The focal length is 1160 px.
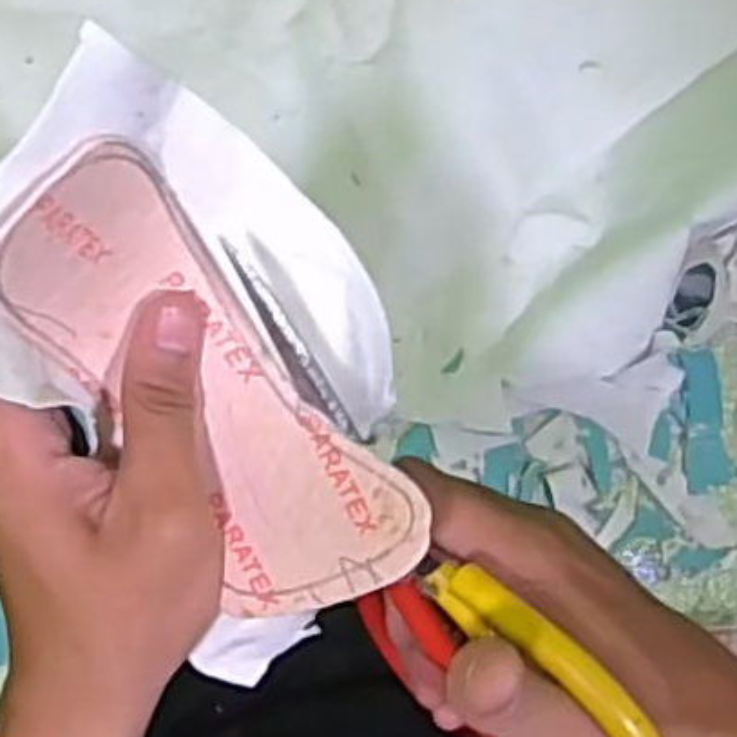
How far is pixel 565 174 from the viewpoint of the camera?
705 millimetres

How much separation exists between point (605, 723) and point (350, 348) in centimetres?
12.4

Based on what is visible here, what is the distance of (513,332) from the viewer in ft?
2.276

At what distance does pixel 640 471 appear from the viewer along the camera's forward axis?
0.713 m

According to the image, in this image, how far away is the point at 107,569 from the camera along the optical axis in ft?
0.977

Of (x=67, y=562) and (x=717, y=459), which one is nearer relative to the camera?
(x=67, y=562)

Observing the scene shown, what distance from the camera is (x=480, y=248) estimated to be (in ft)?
2.280

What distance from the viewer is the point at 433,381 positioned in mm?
702

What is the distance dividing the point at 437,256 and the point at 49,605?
43.3 centimetres

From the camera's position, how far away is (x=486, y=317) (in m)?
0.696

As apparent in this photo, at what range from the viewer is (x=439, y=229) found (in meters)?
0.693

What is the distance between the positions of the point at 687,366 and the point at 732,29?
0.194 m

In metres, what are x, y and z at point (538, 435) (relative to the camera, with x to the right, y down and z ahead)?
(0.103, 0.042, 0.706)

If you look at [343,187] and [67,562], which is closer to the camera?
[67,562]

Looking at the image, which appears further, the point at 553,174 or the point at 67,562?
the point at 553,174

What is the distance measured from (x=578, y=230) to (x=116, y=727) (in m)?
0.472

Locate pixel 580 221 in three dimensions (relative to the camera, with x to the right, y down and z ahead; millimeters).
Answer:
(124, -82, 706)

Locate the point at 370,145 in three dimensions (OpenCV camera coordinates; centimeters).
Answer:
(0.1, -12.3, 69.3)

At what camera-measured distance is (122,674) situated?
305 mm

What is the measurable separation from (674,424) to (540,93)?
20.9 cm

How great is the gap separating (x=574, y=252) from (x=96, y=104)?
475mm
